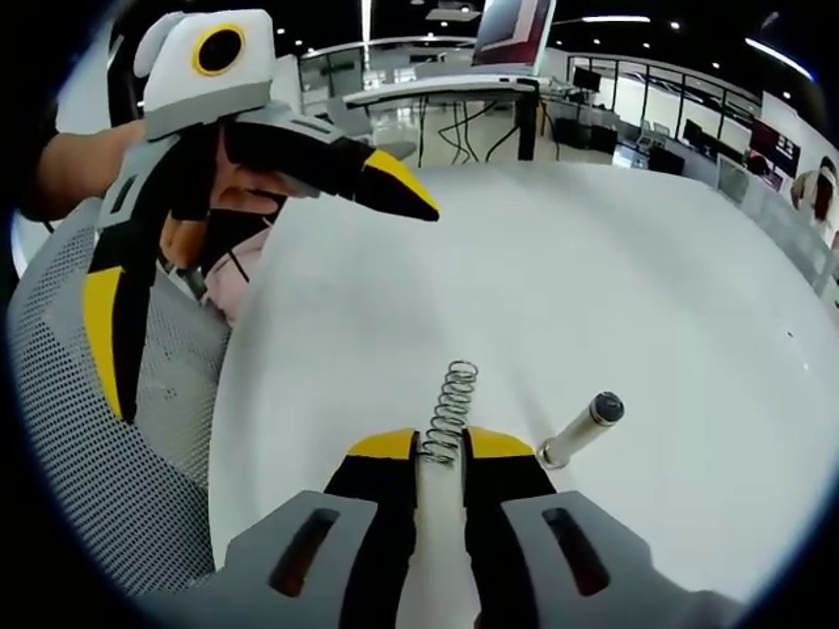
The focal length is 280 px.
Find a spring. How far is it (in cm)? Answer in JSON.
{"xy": [441, 444], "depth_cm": 11.6}
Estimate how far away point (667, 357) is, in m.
0.137
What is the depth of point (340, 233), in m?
0.264
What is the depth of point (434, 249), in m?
0.231
